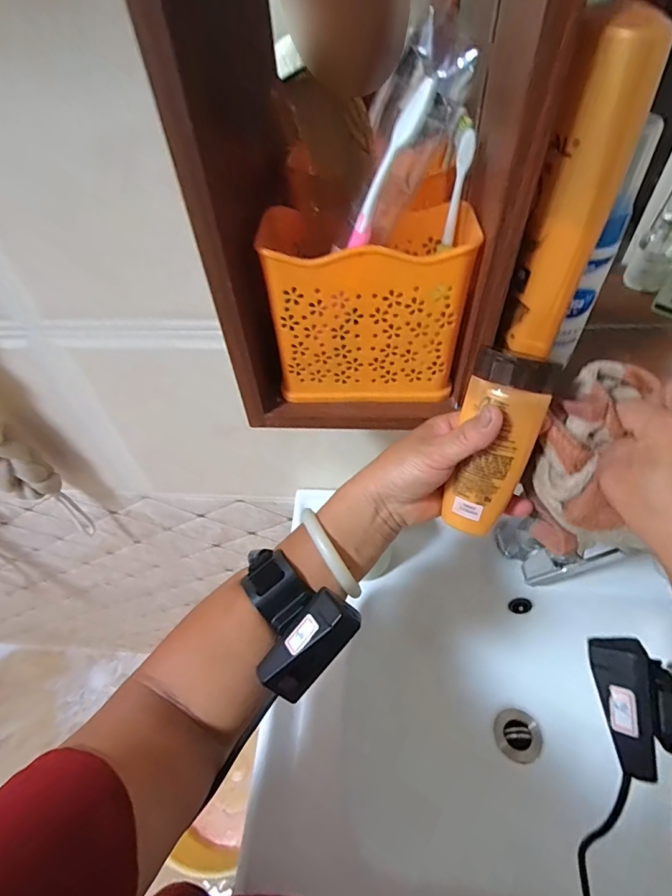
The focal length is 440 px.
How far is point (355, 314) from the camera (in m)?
0.286
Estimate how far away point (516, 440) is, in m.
0.279
